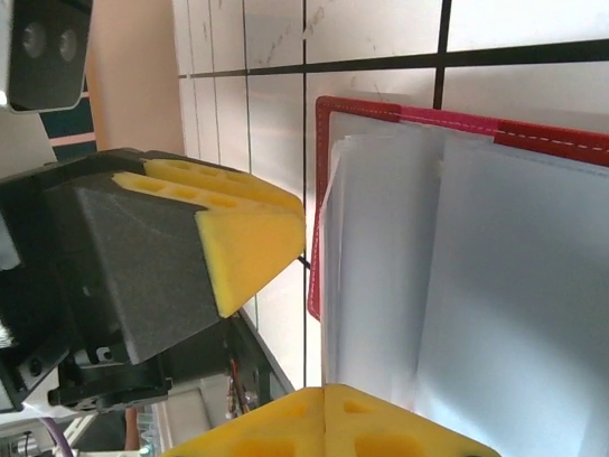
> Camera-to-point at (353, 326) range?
~13.5cm
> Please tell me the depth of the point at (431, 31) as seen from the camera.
~12.9cm
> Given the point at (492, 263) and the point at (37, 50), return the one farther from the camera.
The point at (37, 50)
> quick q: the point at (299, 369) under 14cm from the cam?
No
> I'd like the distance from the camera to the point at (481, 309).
~11.5cm
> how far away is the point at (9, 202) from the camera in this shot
~12.4cm
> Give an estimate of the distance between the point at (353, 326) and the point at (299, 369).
~15.7cm
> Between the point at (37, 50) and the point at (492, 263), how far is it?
~14.6cm
